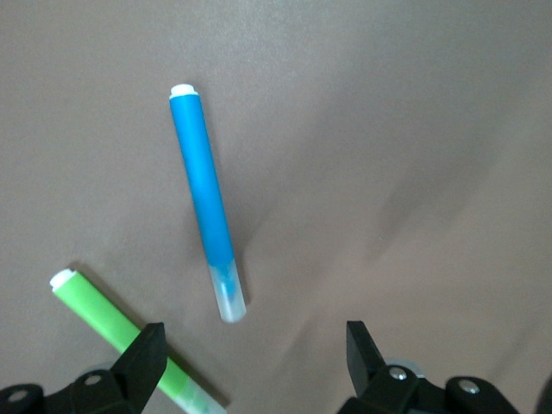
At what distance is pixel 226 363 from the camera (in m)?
0.207

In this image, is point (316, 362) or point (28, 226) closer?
point (28, 226)

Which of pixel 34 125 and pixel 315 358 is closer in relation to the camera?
pixel 34 125

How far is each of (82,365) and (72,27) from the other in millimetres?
188

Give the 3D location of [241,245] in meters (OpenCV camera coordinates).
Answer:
(-0.022, 0.022, 0.196)

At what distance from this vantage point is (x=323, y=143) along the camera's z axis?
7.54 inches

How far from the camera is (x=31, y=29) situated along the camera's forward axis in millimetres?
167

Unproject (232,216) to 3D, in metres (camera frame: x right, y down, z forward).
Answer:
(-0.026, 0.004, 0.193)

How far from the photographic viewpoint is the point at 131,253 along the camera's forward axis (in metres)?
0.189

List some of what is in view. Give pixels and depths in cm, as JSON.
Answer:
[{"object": "blue marker", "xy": [205, 201], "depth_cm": 17.4}]

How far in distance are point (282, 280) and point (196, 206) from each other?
0.069m

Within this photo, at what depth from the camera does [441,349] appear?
0.222 m

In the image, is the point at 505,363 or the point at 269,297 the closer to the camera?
the point at 269,297

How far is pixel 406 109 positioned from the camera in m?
0.193

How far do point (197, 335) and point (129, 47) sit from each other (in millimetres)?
166

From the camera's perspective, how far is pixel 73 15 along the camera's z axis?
0.550 feet

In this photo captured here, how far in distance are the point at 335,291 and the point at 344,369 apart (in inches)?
2.17

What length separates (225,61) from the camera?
0.586ft
